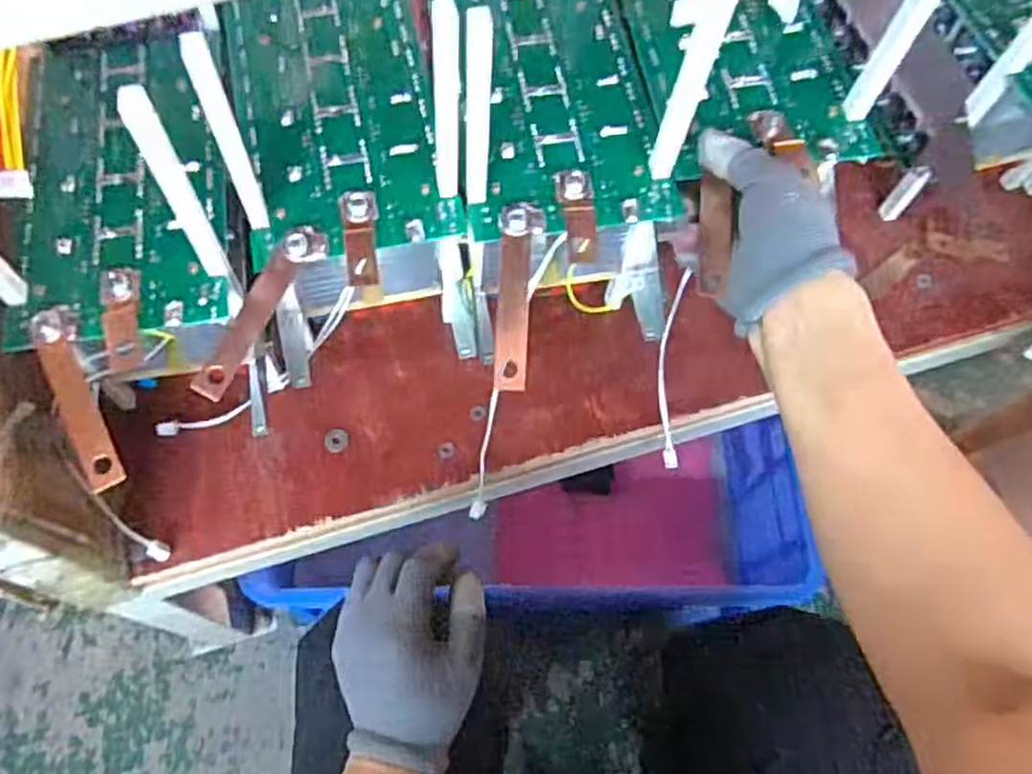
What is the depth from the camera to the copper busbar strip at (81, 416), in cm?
41.0
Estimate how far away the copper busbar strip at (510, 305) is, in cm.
44.2
